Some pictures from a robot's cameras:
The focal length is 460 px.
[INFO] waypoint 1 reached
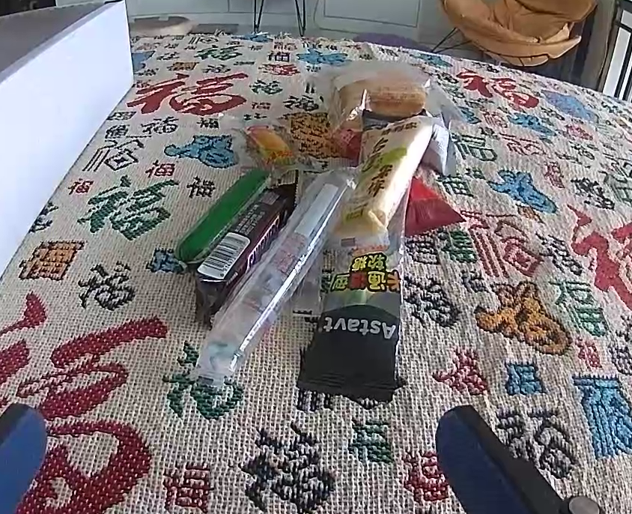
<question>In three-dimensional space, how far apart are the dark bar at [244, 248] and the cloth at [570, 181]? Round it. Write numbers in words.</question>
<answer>thirty-three centimetres</answer>
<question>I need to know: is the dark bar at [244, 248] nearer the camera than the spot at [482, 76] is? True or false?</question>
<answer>true</answer>
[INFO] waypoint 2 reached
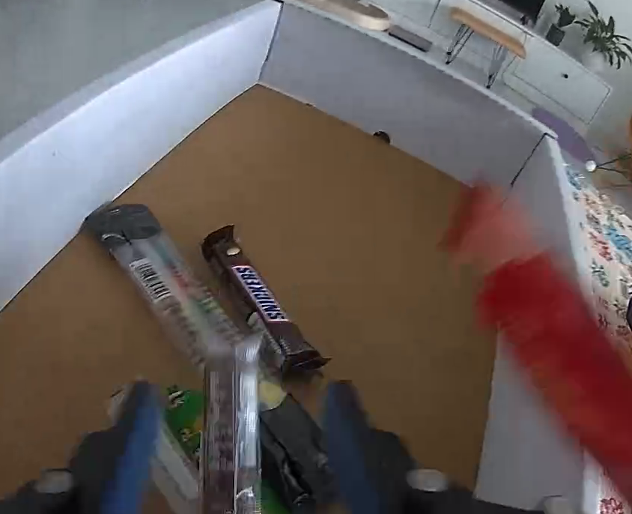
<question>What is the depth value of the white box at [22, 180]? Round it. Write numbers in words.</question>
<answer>eighteen centimetres</answer>
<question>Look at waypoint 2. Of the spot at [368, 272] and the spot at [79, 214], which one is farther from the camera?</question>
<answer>the spot at [368, 272]</answer>
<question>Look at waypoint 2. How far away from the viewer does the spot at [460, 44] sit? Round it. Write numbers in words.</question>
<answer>two hundred forty-six centimetres</answer>
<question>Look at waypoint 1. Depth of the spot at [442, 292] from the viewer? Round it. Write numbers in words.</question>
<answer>twenty-six centimetres</answer>
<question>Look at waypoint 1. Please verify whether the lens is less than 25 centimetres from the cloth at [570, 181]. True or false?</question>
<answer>false</answer>
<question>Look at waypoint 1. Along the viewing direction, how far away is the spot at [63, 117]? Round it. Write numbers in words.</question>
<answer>twenty-nine centimetres</answer>
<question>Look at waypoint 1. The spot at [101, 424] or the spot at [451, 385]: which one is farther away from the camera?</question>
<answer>the spot at [451, 385]</answer>
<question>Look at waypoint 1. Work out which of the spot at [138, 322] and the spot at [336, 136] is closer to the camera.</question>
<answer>the spot at [138, 322]</answer>
